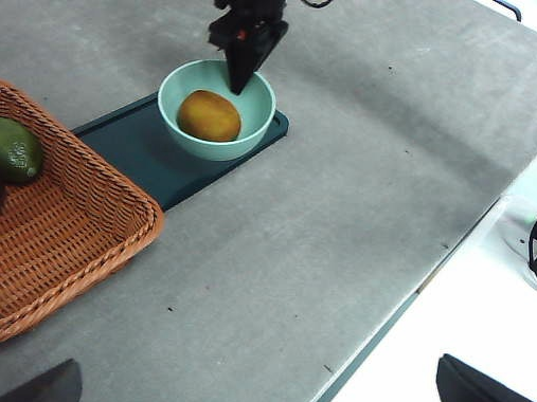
Give me the width of the brownish-orange fruit at (209,115), please. I need it in metres. Round it.
=> 0.07 m
Which sits in front relative to the camera, the basket at (10,206) or the tray at (142,153)?
=> The basket
Give the 3D distance separating the tray at (142,153) and the basket at (10,206). I need it in metres. Round it.
=> 0.16 m
